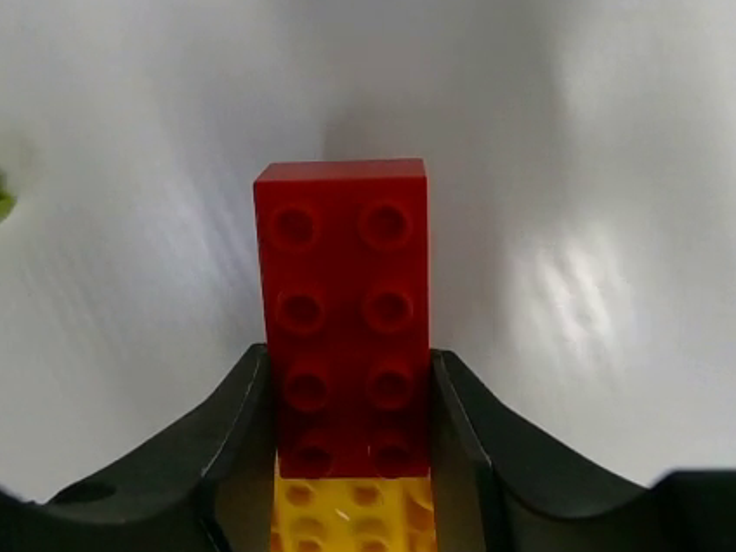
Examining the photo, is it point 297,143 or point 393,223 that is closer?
point 393,223

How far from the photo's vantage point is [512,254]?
15.9cm

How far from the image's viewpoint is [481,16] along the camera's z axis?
0.469 ft

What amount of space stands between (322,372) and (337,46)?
0.232 ft

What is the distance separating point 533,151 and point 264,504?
9.2 cm

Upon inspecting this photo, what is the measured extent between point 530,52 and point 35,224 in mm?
126

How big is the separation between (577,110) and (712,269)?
0.159 feet

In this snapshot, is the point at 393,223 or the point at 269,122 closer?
the point at 393,223

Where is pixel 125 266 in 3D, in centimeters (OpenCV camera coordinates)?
(-6.1, -0.2, 17.2)

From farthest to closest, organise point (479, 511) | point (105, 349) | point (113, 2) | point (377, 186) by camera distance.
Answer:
point (105, 349) → point (113, 2) → point (377, 186) → point (479, 511)

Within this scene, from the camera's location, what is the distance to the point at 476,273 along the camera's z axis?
0.531 feet

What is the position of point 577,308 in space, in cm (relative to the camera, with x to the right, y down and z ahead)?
(4.9, 0.8, 16.2)

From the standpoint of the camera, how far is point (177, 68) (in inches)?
6.07

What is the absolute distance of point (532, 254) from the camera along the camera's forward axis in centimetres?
15.9

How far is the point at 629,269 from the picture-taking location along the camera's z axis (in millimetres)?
157

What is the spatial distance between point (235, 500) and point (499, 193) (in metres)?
0.095

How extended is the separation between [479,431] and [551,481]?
0.020 metres

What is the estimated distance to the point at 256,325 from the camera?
17.3 centimetres

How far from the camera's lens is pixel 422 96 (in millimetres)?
150

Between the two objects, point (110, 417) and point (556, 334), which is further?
point (110, 417)

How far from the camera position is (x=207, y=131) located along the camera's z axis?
6.23 inches

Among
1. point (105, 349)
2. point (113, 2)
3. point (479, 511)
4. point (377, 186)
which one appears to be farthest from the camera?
point (105, 349)

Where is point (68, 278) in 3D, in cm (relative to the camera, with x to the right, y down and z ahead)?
(-7.7, 0.1, 17.5)
